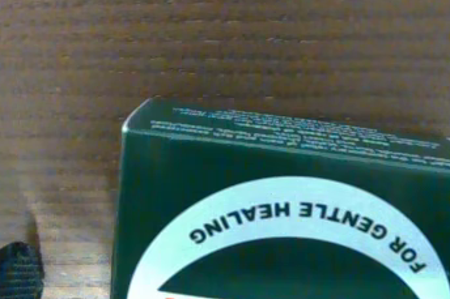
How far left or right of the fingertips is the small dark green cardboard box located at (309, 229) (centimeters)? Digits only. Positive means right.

+1.4

